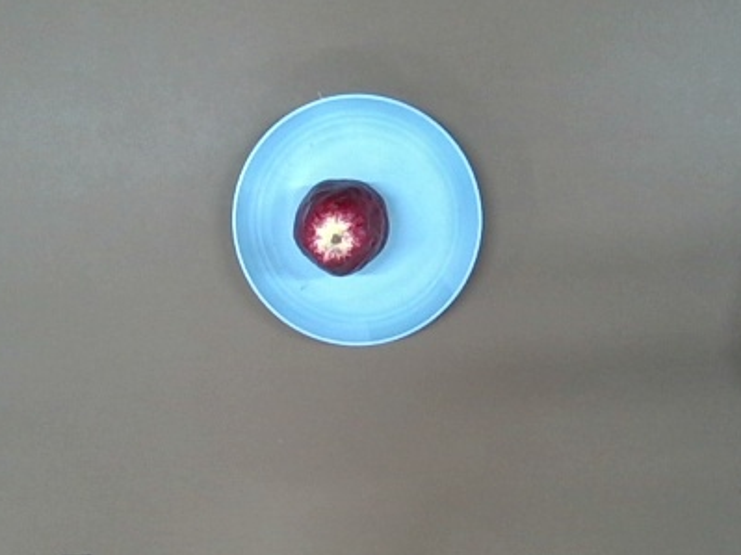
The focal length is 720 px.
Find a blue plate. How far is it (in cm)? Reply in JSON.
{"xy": [377, 141], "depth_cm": 57.8}
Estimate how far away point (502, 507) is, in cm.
64.8
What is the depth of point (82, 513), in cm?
66.8
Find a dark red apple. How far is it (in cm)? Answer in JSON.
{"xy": [340, 221], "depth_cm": 51.9}
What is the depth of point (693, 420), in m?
0.622
